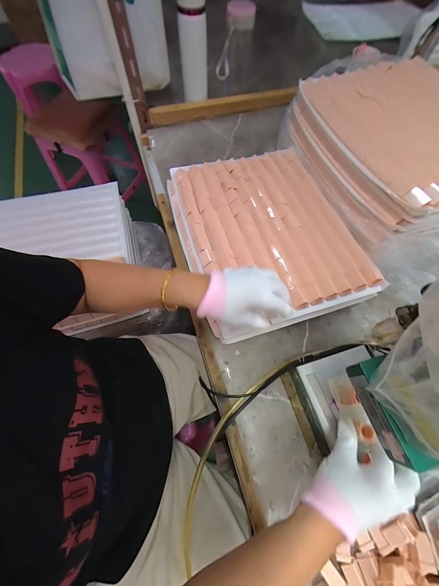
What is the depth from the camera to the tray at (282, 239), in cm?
47.0
